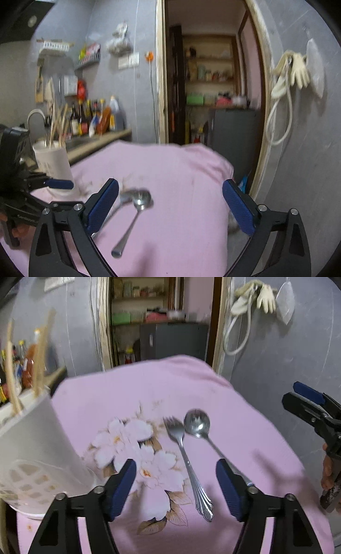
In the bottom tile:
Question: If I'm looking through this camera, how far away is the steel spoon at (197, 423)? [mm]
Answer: 215 mm

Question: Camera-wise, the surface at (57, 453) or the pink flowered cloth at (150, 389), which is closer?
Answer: the surface at (57, 453)

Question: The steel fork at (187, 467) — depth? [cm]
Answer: 17.2 cm

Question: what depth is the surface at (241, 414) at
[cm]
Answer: 25.6 cm

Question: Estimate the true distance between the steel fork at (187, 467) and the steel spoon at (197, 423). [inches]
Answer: 2.8 in

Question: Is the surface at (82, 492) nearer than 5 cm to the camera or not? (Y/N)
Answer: N

